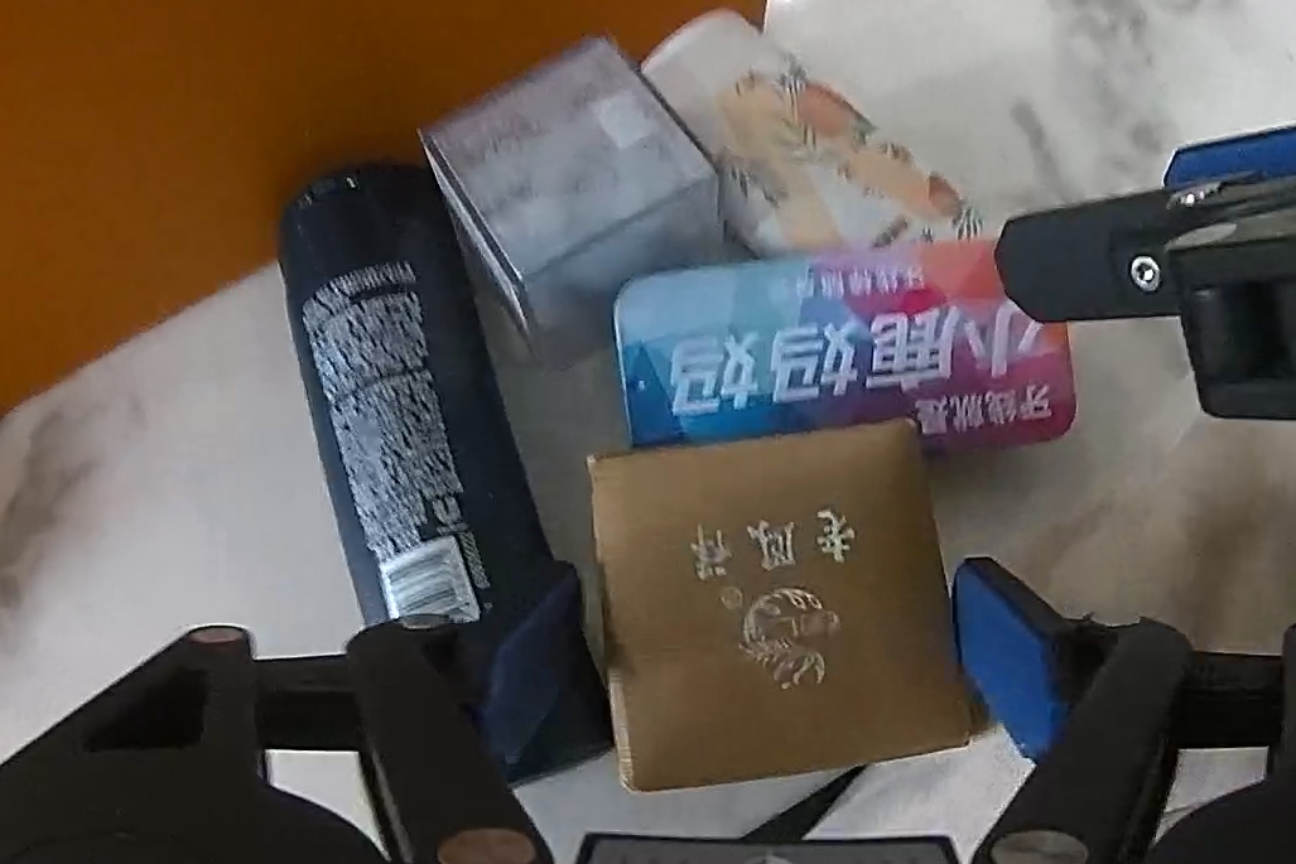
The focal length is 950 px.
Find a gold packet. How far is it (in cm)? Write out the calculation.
Location: (775, 597)
Opposite edges: (602, 629), (945, 582)
Size in pixels = sqrt((945 - 602)^2 + (629 - 582)^2) = 346 px
Physical size: about 5.1 cm
Distance = focal length * physical size / size in pixels = 950 * 5.1 / 346 = 14.0 cm
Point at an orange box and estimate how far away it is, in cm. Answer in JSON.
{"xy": [283, 44], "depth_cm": 14.7}
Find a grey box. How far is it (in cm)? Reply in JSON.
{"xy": [574, 194], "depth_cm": 16.5}
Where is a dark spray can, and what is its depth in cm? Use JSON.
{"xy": [396, 382], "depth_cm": 15.8}
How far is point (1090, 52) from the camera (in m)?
0.252
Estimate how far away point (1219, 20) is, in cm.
26.5
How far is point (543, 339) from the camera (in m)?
0.173
